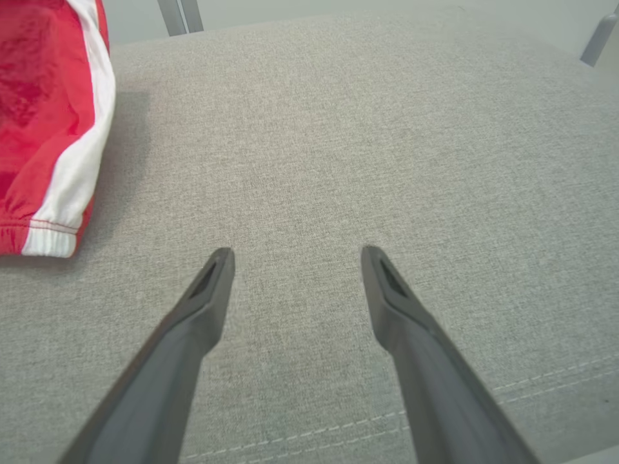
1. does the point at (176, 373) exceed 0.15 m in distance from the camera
No.
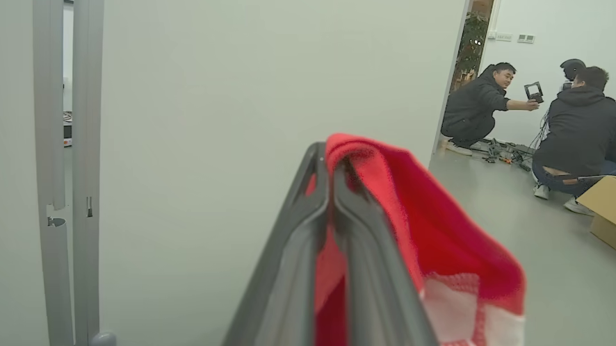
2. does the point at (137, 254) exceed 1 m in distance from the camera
No.
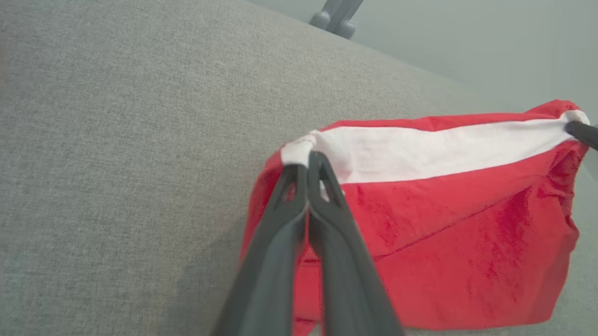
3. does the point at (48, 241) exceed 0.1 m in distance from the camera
Yes.
